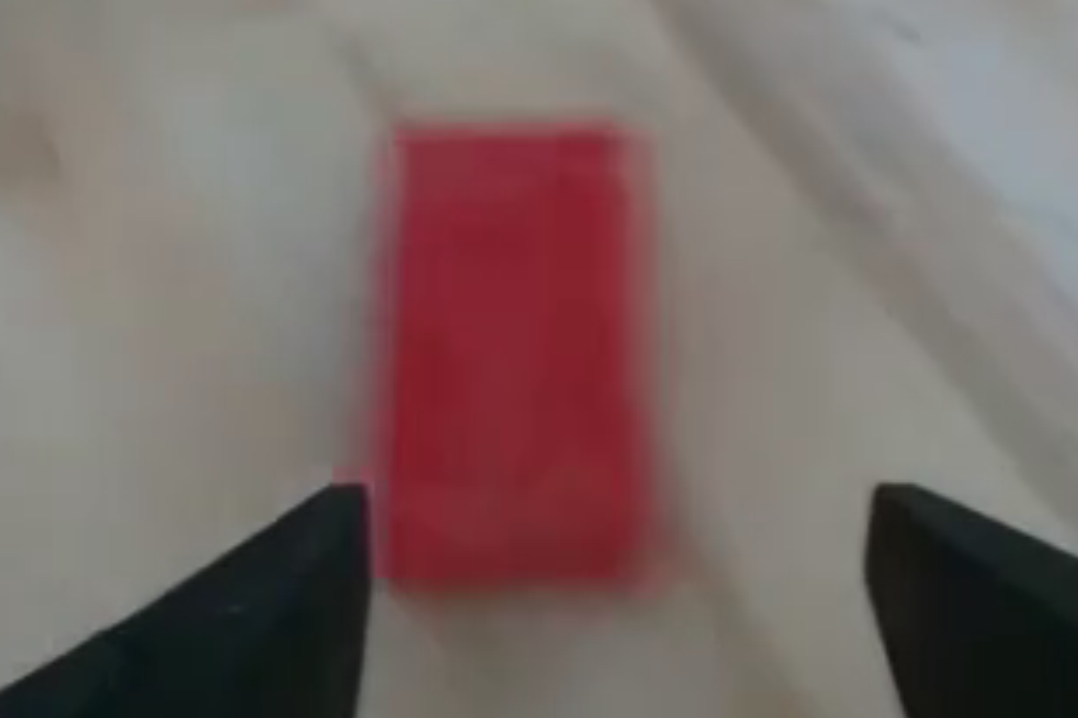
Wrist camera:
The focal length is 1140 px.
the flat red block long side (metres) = 0.061
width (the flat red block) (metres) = 0.032
